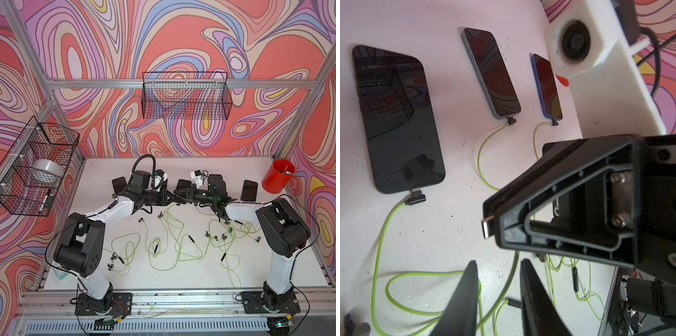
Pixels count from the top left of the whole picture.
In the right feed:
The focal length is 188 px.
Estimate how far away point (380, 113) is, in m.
0.19
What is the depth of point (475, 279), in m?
0.09
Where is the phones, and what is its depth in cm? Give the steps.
Pixel: (400, 122)
Endpoints: (384, 49), (412, 189)
Apparent size = √((412 - 384)² + (189 - 49)²) = 143 px
Actual size ≈ 15.0 cm
Distance = focal length · actual size / apparent size = 188 · 15.0 / 143 = 19.7 cm
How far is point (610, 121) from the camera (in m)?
0.13
